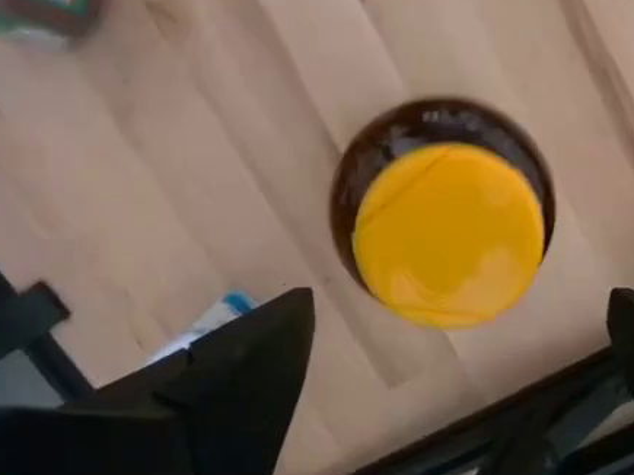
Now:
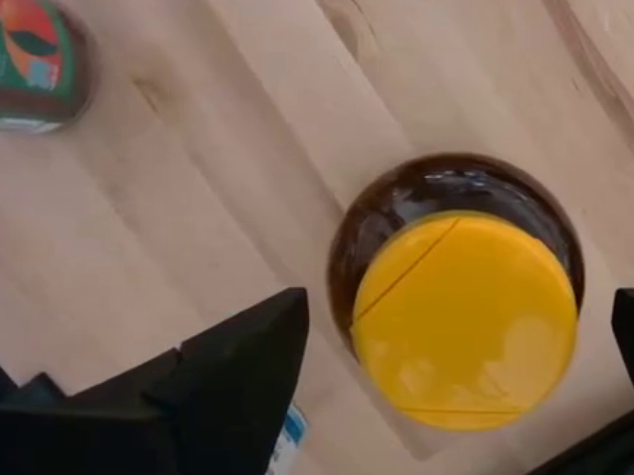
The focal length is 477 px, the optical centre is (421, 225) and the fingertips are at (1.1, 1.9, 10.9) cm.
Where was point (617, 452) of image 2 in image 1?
[569, 390]
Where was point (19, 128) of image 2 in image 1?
[30, 39]
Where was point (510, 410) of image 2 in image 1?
[481, 313]
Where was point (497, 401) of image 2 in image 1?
[470, 305]
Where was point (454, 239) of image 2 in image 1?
[444, 165]
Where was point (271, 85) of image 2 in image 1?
[279, 19]
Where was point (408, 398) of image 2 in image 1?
[399, 298]
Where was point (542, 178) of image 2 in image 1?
[529, 131]
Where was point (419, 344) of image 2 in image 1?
[409, 250]
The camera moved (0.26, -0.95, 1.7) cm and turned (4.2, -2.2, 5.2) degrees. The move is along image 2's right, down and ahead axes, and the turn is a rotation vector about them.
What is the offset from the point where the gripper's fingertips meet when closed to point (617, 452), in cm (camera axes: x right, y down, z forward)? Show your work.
Match in image 1: (569, 390)
Lens distortion: small
With the camera's turn undone = (569, 390) rotated by (-4.2, 2.2, -5.2) degrees = (610, 417)
Parallax in y = 417 - 452 = -35 px
Pixels from centre = 417 - 225 = 192 px
Depth = (focal length · move down - pixels from centre · move ahead) / parallax = (477 · (-0.95) - 192 · 1.7) / (-35) = (-453.15 - 326.4) / (-35) = -779.55 / (-35) = 22.3 cm
Right of the camera ≈ 9.3 cm
Down from the camera ≈ 10.7 cm
Offset = (right, down, depth) - fingertips = (9.3, 10.7, 22.3) - (1.1, 1.9, 10.9) = (8.2, 8.8, 11.4) cm
Between the fingers? no
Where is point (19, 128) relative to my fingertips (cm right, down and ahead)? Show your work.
Match in image 1: (30, 39)
Lens distortion: small
With the camera's turn undone = (30, 39) rotated by (-4.2, 2.2, -5.2) degrees = (55, 116)
Parallax in x = 55 - 19 = 36 px
Pixels from centre = 55 - 421 = -366 px
Depth = (focal length · move right - pixels from centre · move ahead) / parallax = (477 · 0.26 - (-366) · 1.7) / 36 = (124.02 - (-622.2)) / 36 = 746.22 / 36 = 20.7 cm
Right of the camera ≈ -17.7 cm
Down from the camera ≈ -4.3 cm
Offset = (right, down, depth) - fingertips = (-17.7, -4.3, 20.7) - (1.1, 1.9, 10.9) = (-18.8, -6.2, 9.8) cm
Between the fingers? no
